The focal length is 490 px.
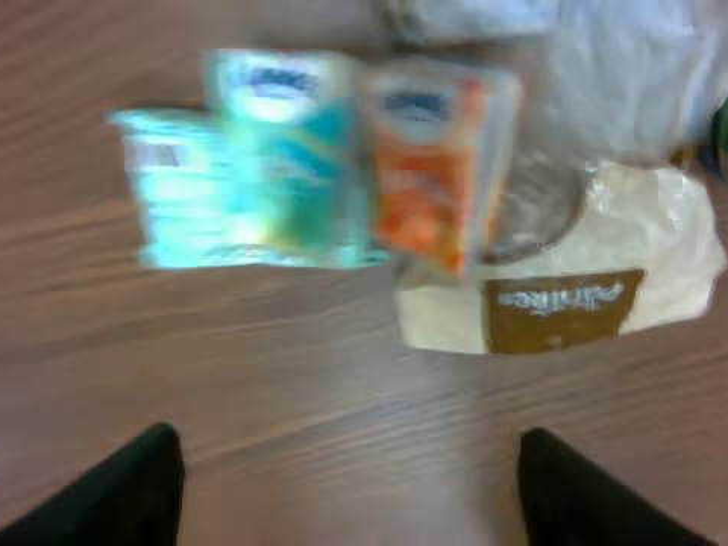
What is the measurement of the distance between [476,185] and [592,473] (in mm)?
118

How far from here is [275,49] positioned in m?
0.21

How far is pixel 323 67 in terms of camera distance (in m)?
0.16

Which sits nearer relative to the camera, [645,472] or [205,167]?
[205,167]

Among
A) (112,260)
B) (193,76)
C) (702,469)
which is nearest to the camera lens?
(193,76)

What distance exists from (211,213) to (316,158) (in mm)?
70

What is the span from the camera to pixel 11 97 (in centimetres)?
22.4

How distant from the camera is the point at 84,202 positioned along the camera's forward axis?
0.807 feet

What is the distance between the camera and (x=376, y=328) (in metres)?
0.27

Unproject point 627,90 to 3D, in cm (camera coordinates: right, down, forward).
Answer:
(9.6, -6.7, 17.8)

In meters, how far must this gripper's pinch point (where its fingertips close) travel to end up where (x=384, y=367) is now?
0.19

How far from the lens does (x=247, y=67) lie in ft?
0.55

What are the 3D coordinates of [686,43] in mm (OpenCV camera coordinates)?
(108, -77, 164)

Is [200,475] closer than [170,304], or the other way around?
[170,304]

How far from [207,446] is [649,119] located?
0.30m

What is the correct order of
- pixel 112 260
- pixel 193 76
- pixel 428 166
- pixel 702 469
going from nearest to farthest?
1. pixel 428 166
2. pixel 193 76
3. pixel 112 260
4. pixel 702 469

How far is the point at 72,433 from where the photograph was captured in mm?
320

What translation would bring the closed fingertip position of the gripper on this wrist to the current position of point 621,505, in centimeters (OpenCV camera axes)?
(3.4, -0.4, -3.1)

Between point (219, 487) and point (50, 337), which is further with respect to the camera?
point (219, 487)

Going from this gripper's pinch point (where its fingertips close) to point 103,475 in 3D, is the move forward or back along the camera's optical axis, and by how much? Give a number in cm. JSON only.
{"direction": "back", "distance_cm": 2.4}

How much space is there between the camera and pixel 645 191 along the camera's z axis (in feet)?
0.63

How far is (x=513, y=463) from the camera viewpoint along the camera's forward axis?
317 mm

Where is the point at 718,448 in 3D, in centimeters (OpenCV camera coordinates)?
(22.0, 10.9, 30.4)

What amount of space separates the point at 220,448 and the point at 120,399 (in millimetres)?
70

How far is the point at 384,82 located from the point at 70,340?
23.9 centimetres

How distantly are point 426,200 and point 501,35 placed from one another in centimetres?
8.3

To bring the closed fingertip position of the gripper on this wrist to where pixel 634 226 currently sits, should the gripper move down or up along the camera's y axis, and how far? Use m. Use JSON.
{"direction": "up", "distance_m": 0.053}
